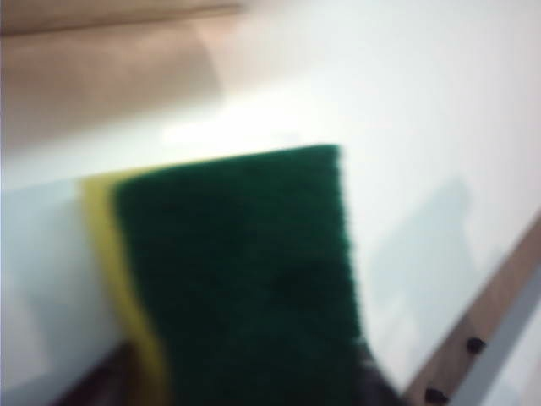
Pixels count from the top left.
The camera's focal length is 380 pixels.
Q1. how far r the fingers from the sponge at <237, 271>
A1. Looks like 2.1 cm.

